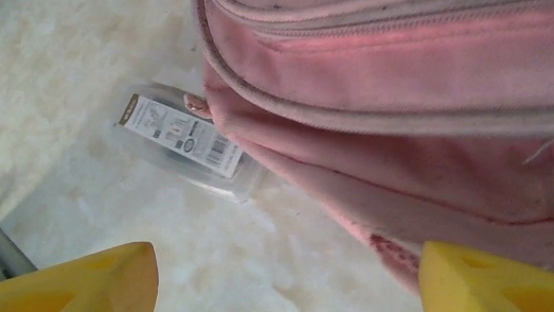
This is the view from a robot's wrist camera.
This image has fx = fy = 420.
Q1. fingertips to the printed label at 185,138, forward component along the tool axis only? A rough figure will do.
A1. About 15 cm.

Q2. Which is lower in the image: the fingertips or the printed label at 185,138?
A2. The fingertips.

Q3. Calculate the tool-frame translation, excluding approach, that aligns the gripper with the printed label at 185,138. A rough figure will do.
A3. 6 cm left, then 6 cm down.

